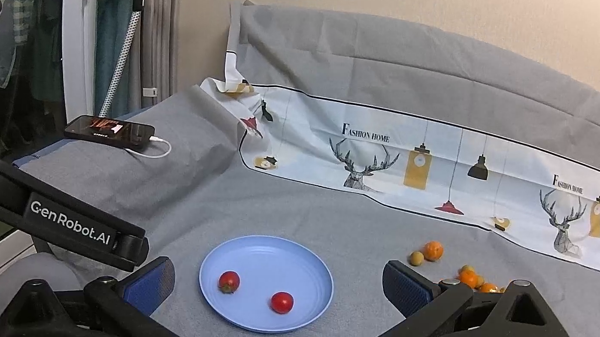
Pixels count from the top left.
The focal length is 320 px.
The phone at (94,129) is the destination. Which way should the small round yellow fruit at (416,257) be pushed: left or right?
Left.
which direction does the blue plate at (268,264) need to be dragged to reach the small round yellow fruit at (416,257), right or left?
Right.
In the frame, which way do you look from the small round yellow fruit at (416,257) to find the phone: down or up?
Up.
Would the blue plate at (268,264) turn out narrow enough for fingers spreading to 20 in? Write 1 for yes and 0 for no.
1
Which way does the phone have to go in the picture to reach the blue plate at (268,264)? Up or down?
Down.
